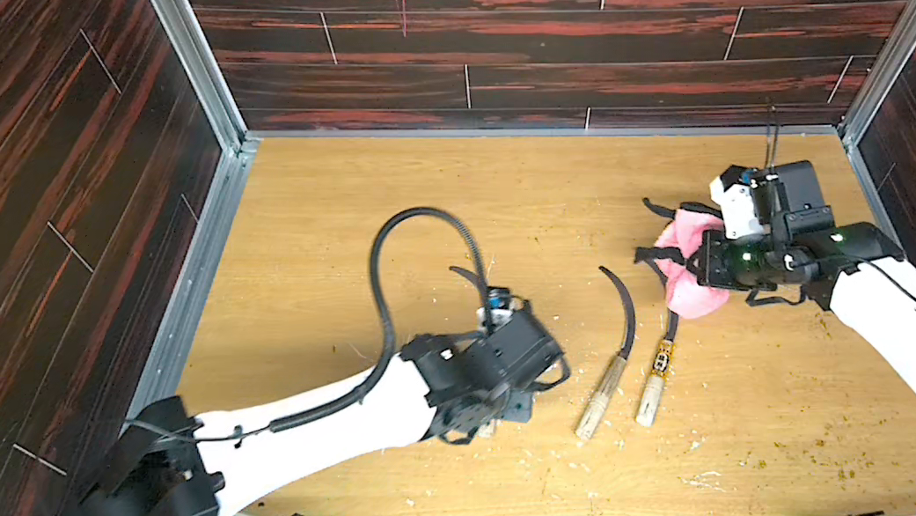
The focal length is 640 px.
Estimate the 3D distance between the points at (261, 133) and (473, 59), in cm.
45.6
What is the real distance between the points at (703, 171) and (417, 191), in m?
0.520
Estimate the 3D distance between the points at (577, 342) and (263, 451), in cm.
57.6
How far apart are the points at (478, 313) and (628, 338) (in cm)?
30.9
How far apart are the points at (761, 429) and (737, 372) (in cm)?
8.2
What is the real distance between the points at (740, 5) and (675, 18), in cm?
10.3
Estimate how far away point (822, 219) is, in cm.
64.6
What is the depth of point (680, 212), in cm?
83.7
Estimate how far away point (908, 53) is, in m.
1.087
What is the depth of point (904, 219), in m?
1.106
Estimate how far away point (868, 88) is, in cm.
115.0
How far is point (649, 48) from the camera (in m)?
1.084
